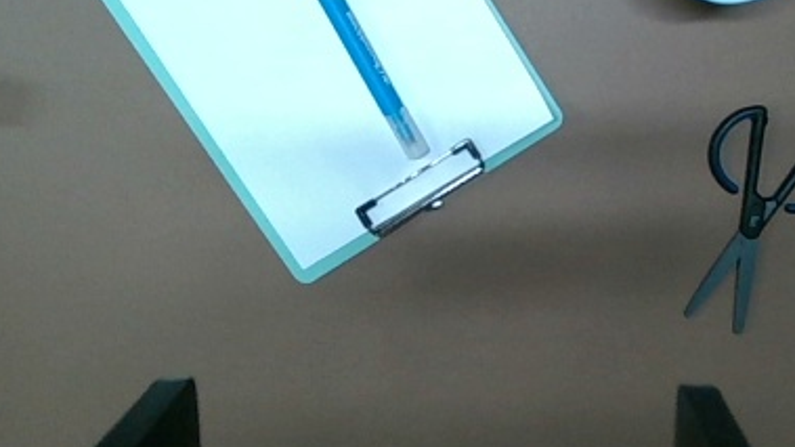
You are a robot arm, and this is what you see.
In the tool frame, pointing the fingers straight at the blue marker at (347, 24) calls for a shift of 9cm left and 7cm up.
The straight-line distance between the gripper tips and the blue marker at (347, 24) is 40cm.
